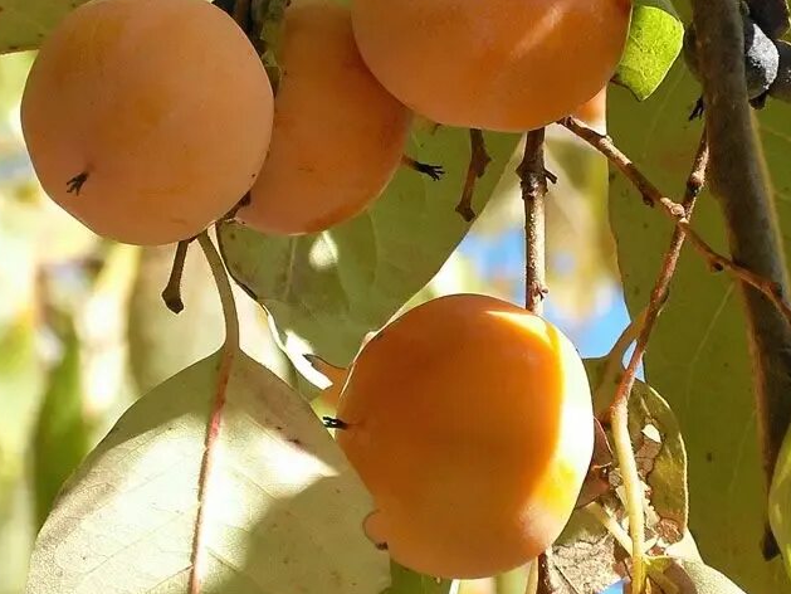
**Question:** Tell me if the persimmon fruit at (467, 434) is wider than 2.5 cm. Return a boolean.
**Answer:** true

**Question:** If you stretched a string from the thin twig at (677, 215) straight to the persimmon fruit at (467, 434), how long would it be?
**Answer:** approx 4.8 cm

